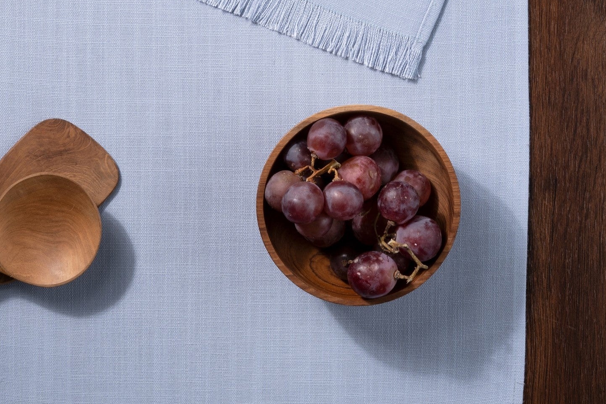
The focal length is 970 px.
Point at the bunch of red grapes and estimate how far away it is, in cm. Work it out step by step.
Pixel: (358, 202)
Endpoints: (306, 136), (415, 276)
Span in the image = √((415 − 306)² + (276 − 136)²) = 177 px
Real span ≈ 9.8 cm
Depth = focal length × real span / span in the image = 970 × 9.8 / 177 = 53.7 cm
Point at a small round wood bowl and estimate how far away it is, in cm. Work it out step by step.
Pixel: (317, 260)
Endpoints: (277, 264), (442, 150)
Span in the image = √((442 − 277)² + (264 − 150)²) = 201 px
Real span ≈ 11.4 cm
Depth = focal length × real span / span in the image = 970 × 11.4 / 201 = 55.0 cm
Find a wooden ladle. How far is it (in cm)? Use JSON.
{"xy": [10, 248], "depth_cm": 58.5}
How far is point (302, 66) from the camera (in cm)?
60.5
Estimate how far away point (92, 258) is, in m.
0.58
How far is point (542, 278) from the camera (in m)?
0.62
